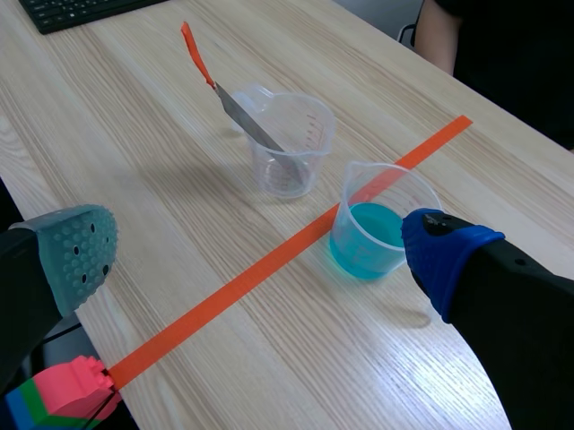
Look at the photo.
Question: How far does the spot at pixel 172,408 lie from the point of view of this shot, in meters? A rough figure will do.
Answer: roughly 0.29 meters

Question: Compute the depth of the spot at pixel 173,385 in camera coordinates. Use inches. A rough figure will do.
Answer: roughly 12 inches

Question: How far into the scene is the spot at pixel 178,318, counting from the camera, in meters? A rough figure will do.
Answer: roughly 0.33 meters

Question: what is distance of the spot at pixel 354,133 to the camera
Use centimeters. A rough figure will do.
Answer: roughly 48 centimeters

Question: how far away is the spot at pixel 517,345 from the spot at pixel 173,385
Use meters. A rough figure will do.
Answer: roughly 0.30 meters

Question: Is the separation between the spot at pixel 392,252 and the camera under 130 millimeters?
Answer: no

